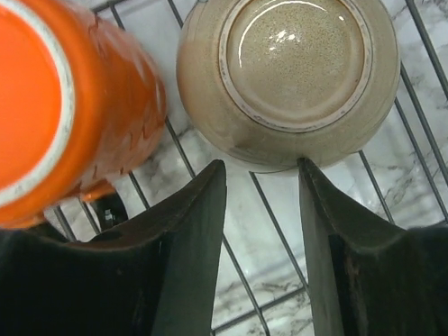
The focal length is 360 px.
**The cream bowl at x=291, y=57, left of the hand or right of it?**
right

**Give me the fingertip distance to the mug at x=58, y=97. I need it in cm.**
around 7.8 cm

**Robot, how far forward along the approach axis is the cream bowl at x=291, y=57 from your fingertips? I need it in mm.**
around 25 mm

